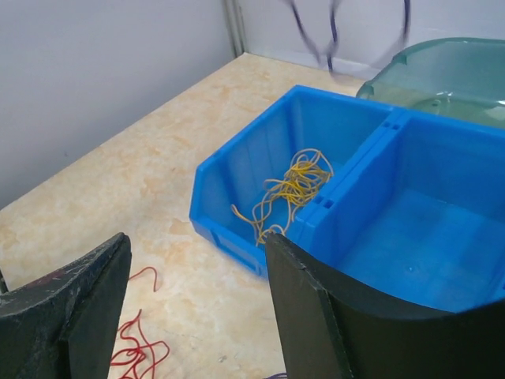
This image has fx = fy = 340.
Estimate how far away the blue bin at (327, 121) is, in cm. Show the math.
Actual span ~ 25.1 cm
Edges: (213, 243), (340, 94)
Span in the image = sqrt((340 - 213)**2 + (243 - 94)**2) = 196 px
Distance = focal length * actual span / span in the image = 340 * 25.1 / 196 = 43.5 cm
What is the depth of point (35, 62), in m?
0.628
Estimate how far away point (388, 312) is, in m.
0.064
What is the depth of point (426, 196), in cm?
42.9
